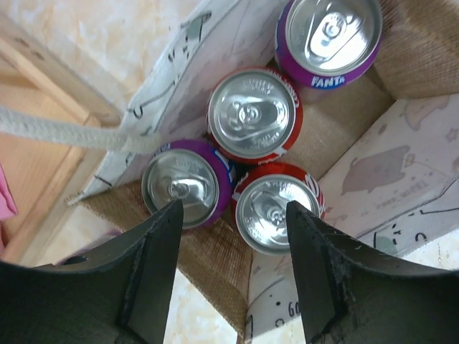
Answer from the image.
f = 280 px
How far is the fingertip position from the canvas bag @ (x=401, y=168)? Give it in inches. That's about 4.7 inches.
